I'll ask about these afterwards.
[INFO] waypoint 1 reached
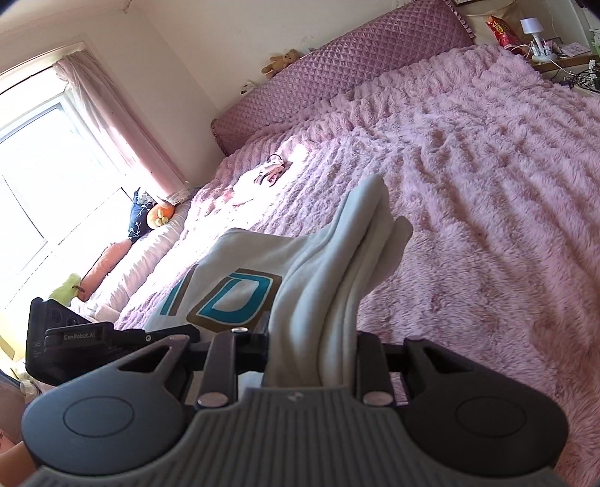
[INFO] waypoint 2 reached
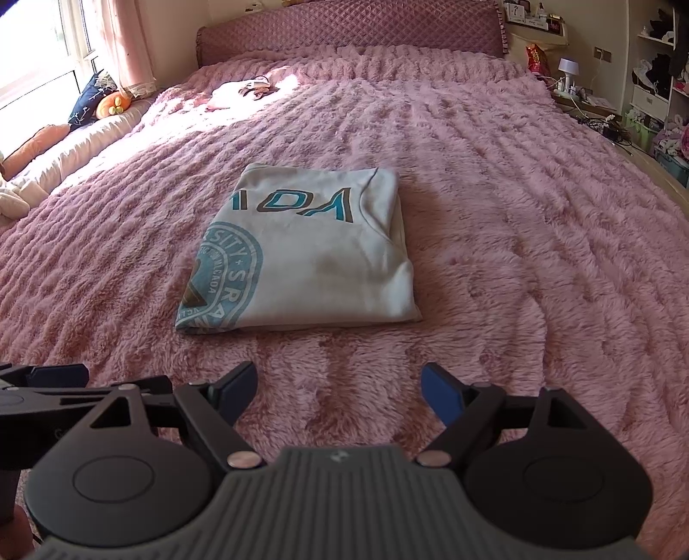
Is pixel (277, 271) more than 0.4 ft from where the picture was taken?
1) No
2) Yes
2
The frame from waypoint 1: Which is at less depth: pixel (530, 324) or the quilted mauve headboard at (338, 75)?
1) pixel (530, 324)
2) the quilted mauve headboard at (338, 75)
1
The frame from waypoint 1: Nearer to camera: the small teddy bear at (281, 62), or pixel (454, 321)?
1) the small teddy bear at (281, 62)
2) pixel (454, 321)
2
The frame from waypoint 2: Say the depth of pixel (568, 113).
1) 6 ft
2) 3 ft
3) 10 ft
2
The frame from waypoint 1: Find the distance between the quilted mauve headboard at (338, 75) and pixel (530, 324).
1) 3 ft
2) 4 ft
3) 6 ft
3
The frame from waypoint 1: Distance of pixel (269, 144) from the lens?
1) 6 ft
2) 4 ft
1
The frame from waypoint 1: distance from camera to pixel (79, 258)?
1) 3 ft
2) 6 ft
2
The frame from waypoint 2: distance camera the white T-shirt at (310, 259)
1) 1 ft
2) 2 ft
1
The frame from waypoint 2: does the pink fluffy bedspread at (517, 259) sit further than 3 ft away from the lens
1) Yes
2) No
2
